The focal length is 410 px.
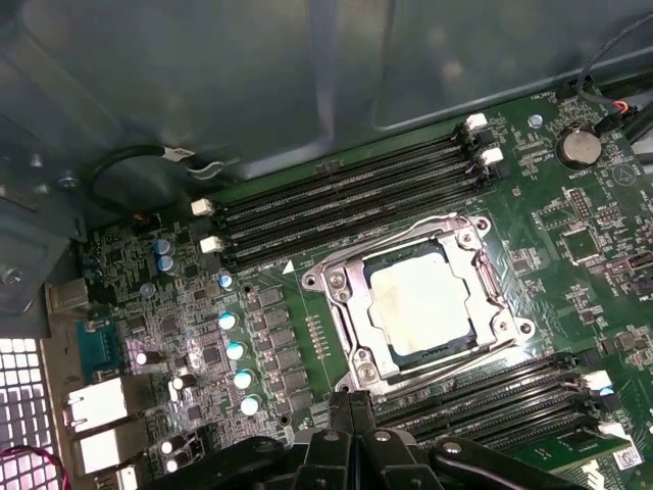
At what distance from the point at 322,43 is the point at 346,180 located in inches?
3.31

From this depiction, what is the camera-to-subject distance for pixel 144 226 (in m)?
0.216

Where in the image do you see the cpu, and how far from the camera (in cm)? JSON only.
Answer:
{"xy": [420, 301], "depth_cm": 19.6}

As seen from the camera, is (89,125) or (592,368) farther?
(592,368)

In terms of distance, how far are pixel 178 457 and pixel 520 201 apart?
210 millimetres

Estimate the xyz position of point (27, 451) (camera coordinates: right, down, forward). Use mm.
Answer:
(-108, 74, 146)

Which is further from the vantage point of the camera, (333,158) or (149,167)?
(333,158)

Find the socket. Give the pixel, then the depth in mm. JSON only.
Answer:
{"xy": [351, 297], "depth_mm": 200}

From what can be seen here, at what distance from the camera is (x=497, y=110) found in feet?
0.745

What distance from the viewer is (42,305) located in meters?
0.177

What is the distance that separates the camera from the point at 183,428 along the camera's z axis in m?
0.193

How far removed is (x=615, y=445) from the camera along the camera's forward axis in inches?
6.22

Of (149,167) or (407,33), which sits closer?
(407,33)

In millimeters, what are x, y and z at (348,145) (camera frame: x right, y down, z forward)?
(13, -57, 222)

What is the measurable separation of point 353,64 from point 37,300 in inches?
6.61

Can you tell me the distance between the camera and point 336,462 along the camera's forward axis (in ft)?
0.306

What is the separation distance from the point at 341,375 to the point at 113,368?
0.112 meters

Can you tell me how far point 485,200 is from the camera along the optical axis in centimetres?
21.5

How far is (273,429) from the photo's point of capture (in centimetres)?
19.2
